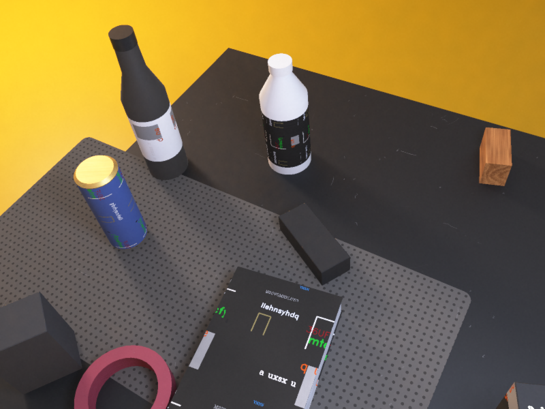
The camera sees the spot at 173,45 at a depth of 81.3 inches.
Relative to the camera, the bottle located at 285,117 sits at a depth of 27.2 inches.
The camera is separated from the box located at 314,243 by 25.9 inches.
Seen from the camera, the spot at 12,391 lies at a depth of 24.0 inches.
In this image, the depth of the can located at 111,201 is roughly 25.2 inches.
